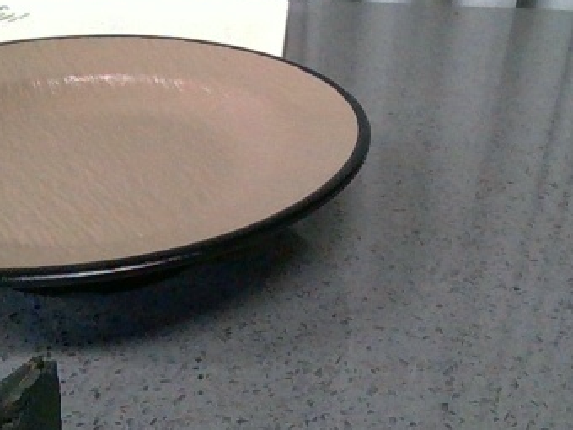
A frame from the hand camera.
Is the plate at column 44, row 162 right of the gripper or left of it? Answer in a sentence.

To bring the tool in line with the plate at column 44, row 162, nudge it left.

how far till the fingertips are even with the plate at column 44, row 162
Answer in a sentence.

The along-axis distance from the fingertips to the plate at column 44, row 162 works out to 0.188 meters.

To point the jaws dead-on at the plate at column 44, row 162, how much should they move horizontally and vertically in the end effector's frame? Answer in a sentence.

To center the plate at column 44, row 162 on the tool axis, the gripper moves 0.103 meters left and 0.050 meters down.

